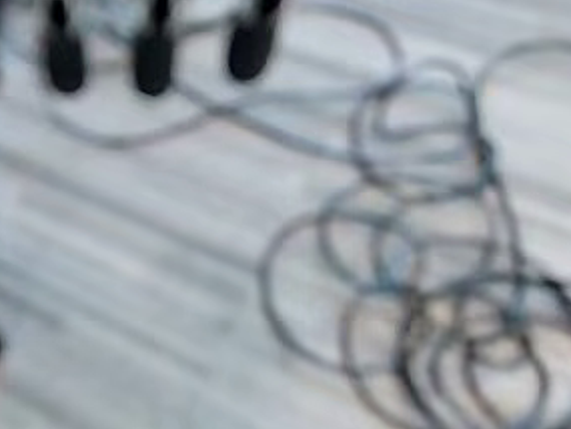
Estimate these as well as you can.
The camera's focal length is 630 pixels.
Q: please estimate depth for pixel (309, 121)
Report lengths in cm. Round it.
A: about 79 cm
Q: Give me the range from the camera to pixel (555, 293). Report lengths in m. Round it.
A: about 0.70 m
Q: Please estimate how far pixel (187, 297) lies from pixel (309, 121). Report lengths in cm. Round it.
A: about 27 cm
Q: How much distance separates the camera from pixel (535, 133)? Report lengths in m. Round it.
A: about 0.81 m
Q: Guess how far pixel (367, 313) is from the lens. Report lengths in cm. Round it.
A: about 67 cm
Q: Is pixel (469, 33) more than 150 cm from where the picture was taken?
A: no
